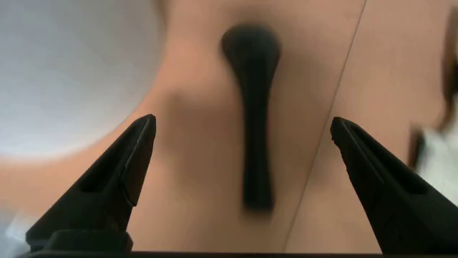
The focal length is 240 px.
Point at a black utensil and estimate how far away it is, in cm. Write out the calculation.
Pixel: (255, 107)
Edge pixels: (247, 23), (273, 206)
Size in pixels = √((273 - 247)² + (206 - 23)²) = 185 px
Real size ≈ 15.7 cm
Depth = focal length × real size / size in pixels = 240 × 15.7 / 185 = 20.4 cm
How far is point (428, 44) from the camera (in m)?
0.23
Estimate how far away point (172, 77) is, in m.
0.19
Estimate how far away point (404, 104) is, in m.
0.21
